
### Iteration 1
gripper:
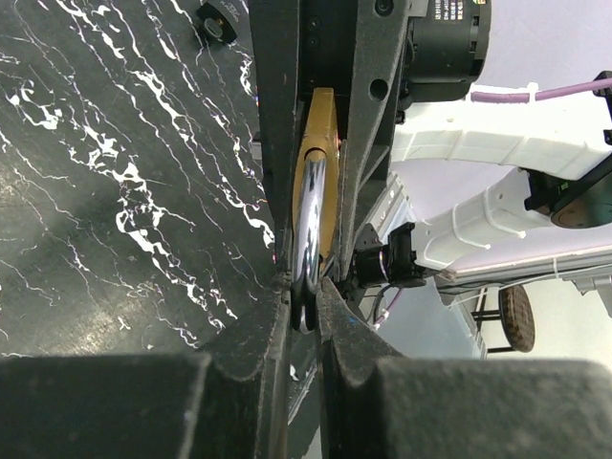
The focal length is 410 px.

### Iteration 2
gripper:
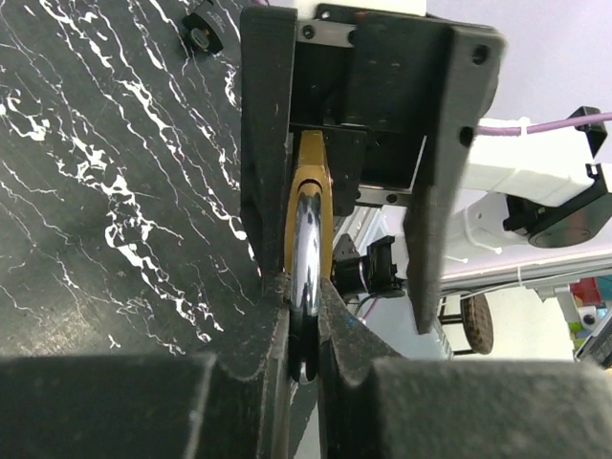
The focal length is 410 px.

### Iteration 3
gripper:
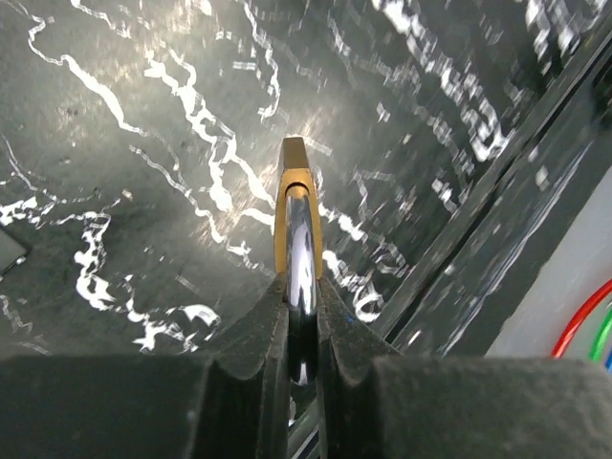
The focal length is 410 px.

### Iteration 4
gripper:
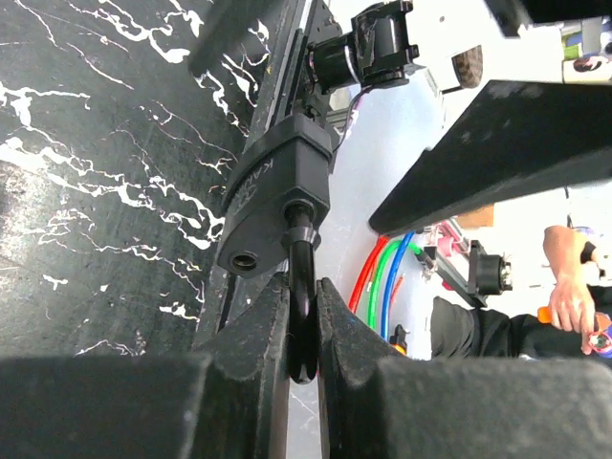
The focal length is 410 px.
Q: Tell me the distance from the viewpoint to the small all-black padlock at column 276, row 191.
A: 14.3 centimeters
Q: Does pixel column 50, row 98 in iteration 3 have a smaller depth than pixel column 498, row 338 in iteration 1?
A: yes
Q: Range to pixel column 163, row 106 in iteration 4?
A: 35.6 centimeters
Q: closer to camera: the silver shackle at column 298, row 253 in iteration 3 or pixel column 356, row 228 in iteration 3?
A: the silver shackle at column 298, row 253 in iteration 3
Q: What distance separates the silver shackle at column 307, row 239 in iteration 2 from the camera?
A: 13.3 centimeters
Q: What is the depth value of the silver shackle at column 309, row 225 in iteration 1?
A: 13.4 centimeters
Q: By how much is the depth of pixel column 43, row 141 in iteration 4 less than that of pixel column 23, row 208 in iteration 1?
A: 6.4 centimeters
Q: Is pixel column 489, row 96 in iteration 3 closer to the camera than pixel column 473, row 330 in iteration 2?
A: yes
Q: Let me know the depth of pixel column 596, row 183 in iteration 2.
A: 35.2 centimeters
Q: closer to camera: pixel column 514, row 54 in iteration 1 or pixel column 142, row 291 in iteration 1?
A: pixel column 142, row 291 in iteration 1
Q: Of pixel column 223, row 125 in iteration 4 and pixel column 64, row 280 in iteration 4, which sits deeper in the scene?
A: pixel column 223, row 125 in iteration 4
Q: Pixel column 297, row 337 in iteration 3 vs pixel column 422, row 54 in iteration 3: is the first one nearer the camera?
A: yes
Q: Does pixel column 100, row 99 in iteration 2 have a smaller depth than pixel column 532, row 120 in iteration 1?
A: no
